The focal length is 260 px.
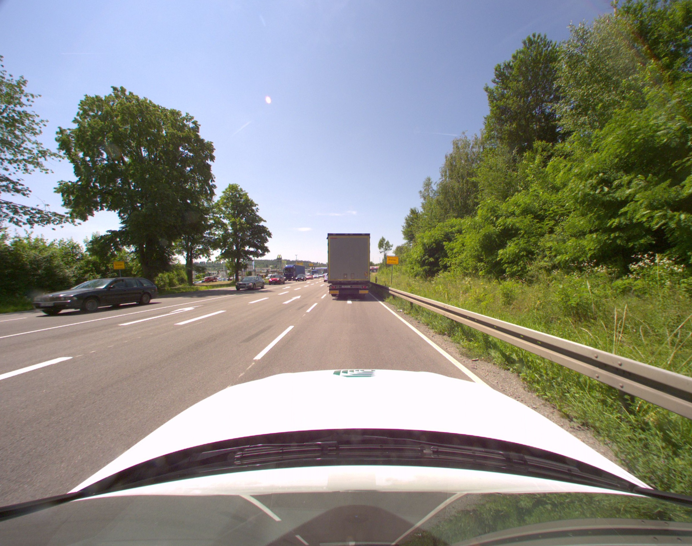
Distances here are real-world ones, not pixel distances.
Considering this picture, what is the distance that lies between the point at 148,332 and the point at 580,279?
11.4 m

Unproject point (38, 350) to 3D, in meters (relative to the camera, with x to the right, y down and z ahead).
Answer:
(-6.38, 1.58, 5.28)

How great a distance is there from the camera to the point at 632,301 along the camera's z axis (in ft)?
19.4

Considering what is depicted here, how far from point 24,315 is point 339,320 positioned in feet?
44.9

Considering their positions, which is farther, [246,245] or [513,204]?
[246,245]

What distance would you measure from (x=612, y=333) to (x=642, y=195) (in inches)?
124

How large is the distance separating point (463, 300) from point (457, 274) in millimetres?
4591

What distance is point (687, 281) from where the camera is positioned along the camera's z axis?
543 cm

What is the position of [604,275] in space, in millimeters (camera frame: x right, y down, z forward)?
(6763, 109, 6904)

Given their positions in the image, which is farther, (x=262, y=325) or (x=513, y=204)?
(x=513, y=204)

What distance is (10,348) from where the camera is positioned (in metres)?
5.45

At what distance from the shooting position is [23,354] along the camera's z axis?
16.4 ft

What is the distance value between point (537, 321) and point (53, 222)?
89.8 ft

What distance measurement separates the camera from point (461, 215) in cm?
2635

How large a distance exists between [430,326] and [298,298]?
35.0ft

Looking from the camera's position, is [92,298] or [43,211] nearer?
[92,298]

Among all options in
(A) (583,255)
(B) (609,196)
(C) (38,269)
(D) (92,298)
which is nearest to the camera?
(B) (609,196)

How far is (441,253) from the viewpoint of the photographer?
65.8ft

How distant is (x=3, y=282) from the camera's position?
1583 cm

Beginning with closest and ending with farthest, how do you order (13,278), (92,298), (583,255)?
(583,255) < (92,298) < (13,278)

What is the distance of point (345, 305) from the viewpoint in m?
13.1

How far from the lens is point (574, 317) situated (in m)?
6.06

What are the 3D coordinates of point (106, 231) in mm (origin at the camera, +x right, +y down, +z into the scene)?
(-20488, -3331, 21736)
